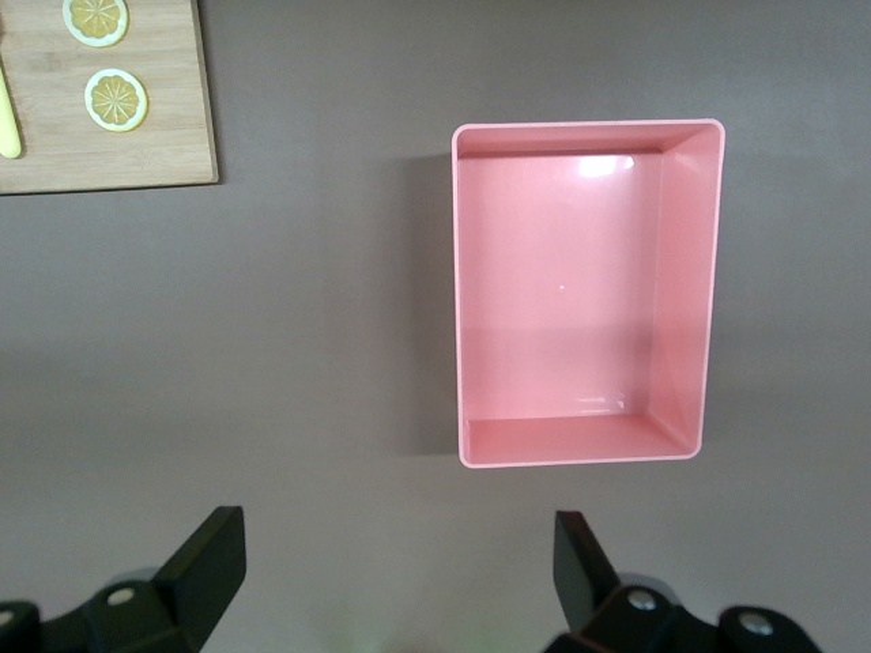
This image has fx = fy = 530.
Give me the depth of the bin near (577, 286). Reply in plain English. In this image, the depth of the bin near (577, 286) is roughly 58.4cm.
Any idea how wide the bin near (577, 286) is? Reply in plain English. The bin near (577, 286) is roughly 25.6cm across.
